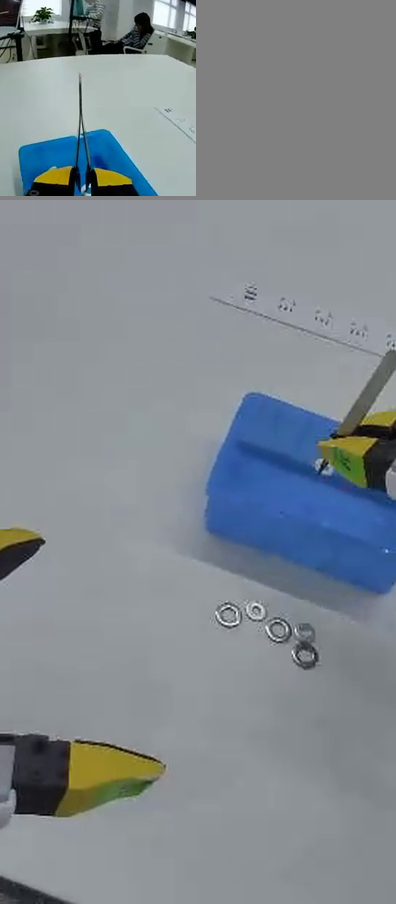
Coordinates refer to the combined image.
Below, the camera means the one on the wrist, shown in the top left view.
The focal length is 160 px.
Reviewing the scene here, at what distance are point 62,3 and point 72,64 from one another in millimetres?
3995

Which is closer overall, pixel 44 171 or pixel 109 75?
pixel 44 171

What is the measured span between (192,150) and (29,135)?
304 mm

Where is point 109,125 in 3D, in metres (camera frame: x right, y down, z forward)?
(0.023, 0.052, 0.297)

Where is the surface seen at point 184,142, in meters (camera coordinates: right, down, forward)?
(0.175, 0.087, 0.267)

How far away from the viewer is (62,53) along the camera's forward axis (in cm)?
268.6

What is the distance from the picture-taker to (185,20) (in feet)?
16.21

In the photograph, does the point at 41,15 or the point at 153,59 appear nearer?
the point at 153,59

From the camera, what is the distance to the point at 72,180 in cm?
8.7

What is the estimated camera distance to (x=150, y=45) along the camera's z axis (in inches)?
117.65

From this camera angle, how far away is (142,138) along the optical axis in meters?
0.27

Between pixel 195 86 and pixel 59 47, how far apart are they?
8.382 ft

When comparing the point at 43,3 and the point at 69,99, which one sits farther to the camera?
the point at 43,3

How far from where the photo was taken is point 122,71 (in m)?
0.57

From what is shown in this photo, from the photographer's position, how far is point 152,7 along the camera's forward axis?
12.130 ft

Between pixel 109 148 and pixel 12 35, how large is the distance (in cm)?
65.8

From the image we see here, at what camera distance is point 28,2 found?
127.35 inches
